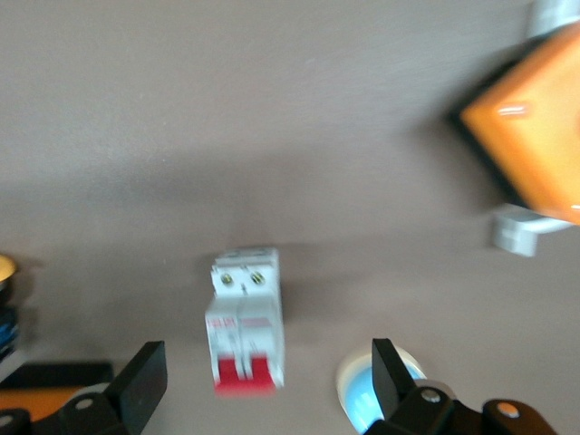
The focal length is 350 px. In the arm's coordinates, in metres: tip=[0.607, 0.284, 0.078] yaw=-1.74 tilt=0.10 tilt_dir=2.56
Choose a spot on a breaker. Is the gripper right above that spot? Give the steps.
Breaker: at (245, 327)
Where the gripper would land: (273, 322)
Offset right in the image ≈ -0.015 m
Offset up in the image ≈ -0.003 m
Image right, in the arm's axes = (cos(yaw), sin(yaw)) = (cos(-1.74), sin(-1.74)) = (-0.168, -0.986)
Image up, in the arm's axes = (-sin(yaw), cos(yaw)) = (0.986, -0.168)
Move = offset right · image right + offset up · image up = -0.015 · (-0.168, -0.986) + (-0.003) · (0.986, -0.168) = (0.000, 0.015) m
New position = tip + move = (0.607, 0.284) + (0.000, 0.015) = (0.607, 0.299) m
Distance to move = √(0.000² + 0.015²) = 0.015 m
Lined up (within 0.02 m)? 0.015 < 0.02, so yes
